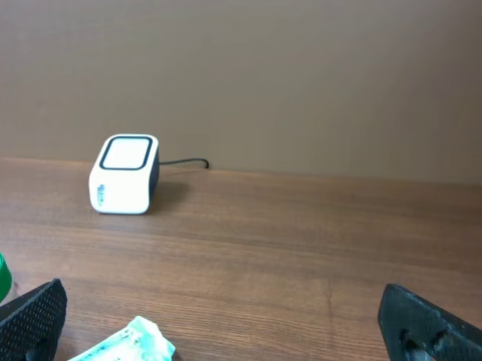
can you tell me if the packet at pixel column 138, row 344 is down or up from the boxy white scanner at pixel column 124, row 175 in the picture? down
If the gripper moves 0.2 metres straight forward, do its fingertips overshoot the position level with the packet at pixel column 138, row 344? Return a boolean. True
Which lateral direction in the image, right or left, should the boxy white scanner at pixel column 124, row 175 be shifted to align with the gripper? right
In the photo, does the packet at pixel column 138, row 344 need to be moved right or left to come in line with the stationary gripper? right
